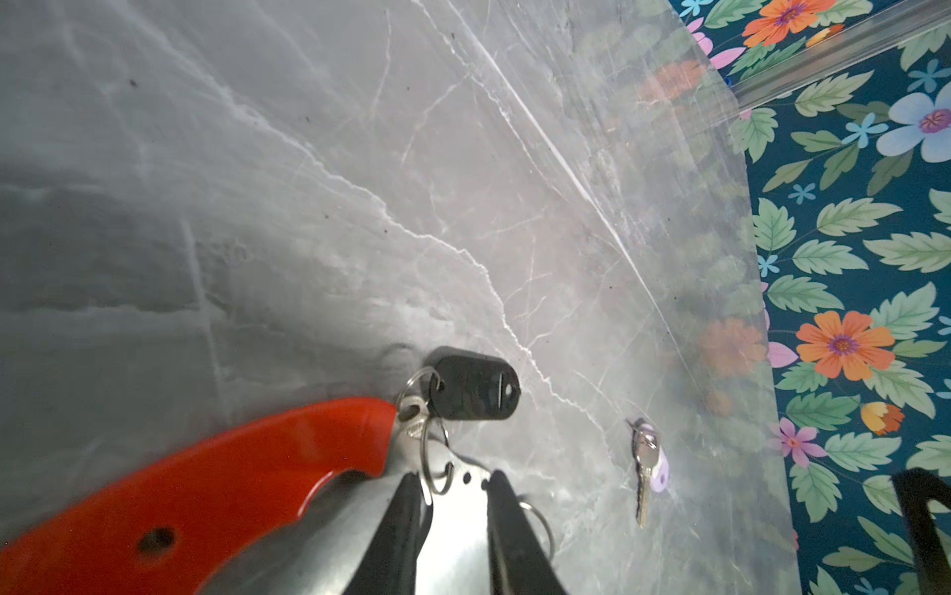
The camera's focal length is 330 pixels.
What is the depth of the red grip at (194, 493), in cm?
7.2
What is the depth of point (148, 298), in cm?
7.7
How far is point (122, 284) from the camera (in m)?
0.075
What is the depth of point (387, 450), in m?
0.103
